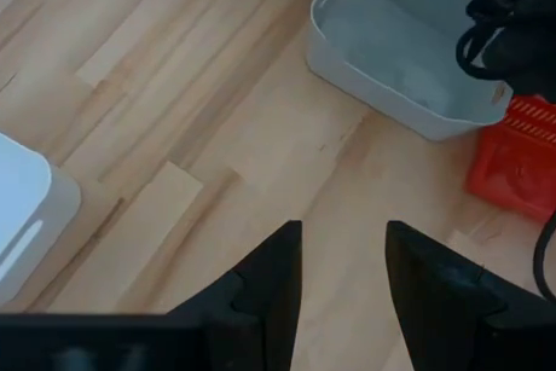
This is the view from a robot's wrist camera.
(1) If the wrist turned the camera toward the light grey basket at [389, 19], would it be turning left or right?
Solution: Right
(2) To retreat from the red basket at [537, 146], should a gripper at the image's centre head right or left in the picture?
Solution: Left
